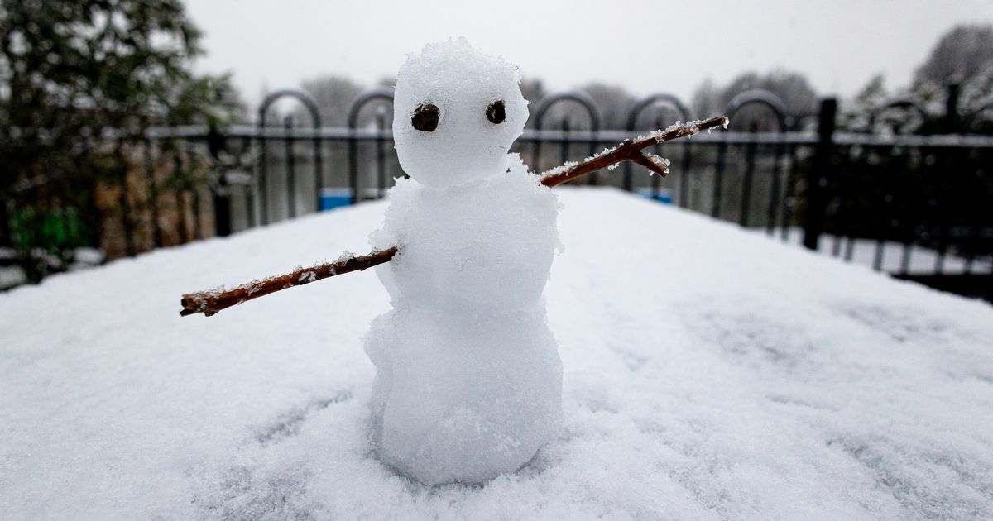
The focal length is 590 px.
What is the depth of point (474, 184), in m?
0.304
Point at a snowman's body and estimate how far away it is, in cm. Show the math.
Location: (463, 282)
Edge pixels: (463, 40), (463, 481)
Span in pixels = 481 − 40 = 441 px
True span ≈ 22.3 cm
Depth = focal length × true span ÷ span in pixels = 590 × 22.3 ÷ 441 = 29.8 cm
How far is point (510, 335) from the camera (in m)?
0.307
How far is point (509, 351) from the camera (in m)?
0.305
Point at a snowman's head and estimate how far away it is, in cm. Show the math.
Location: (456, 113)
Edge pixels: (438, 185), (472, 46)
Span in pixels = √((472 − 438)² + (185 − 46)²) = 143 px
True span ≈ 6.9 cm
Depth = focal length × true span ÷ span in pixels = 590 × 6.9 ÷ 143 = 28.5 cm
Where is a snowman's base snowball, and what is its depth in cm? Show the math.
Location: (462, 392)
Edge pixels: (371, 403), (560, 380)
Span in pixels = √((560 − 371)² + (403 − 380)²) = 190 px
True span ≈ 9.7 cm
Depth = focal length × true span ÷ span in pixels = 590 × 9.7 ÷ 190 = 30.1 cm
